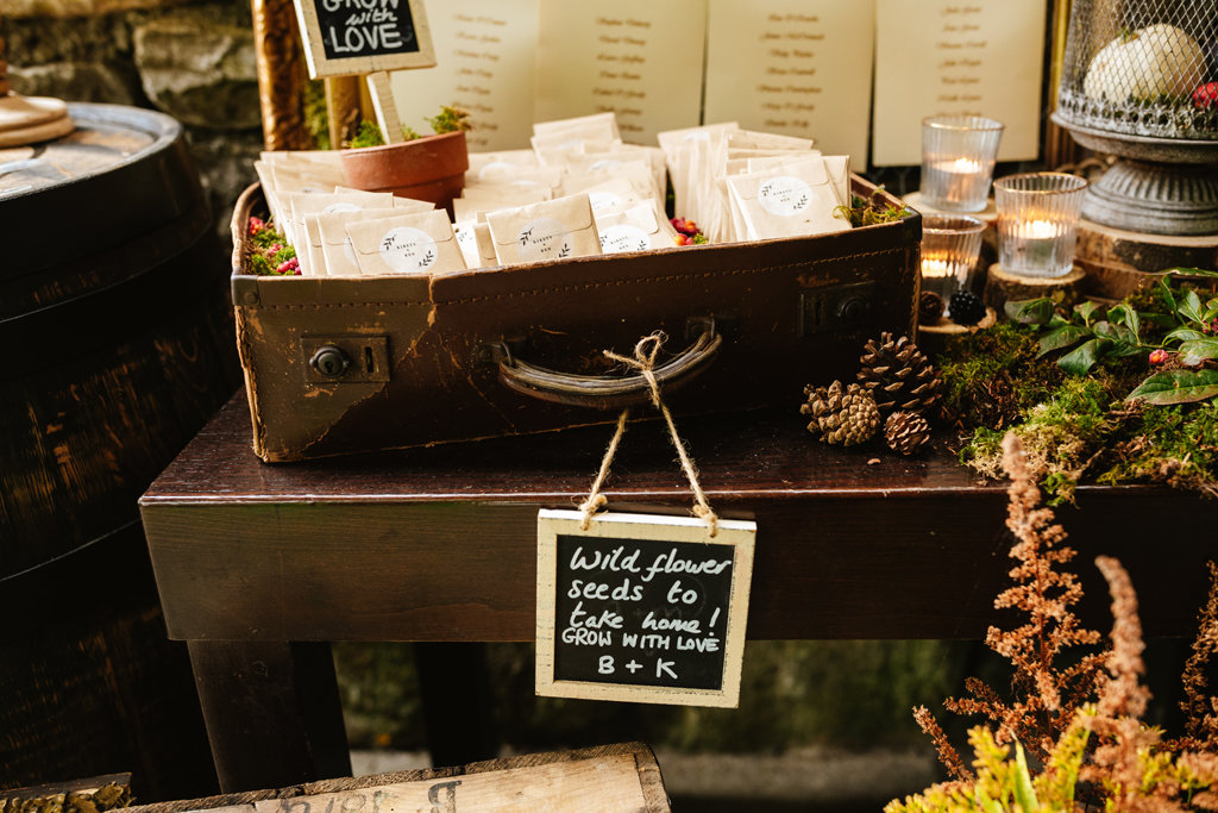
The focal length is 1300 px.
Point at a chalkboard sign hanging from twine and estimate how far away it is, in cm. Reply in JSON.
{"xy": [642, 594], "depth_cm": 93.1}
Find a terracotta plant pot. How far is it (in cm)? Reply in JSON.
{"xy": [412, 168], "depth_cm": 106.4}
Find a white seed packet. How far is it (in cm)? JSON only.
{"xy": [788, 201], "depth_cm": 101.6}
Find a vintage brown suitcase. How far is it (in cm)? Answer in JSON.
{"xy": [559, 338], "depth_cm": 95.8}
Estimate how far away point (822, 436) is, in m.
0.988
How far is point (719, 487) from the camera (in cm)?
93.3
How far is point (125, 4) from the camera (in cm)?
133.0
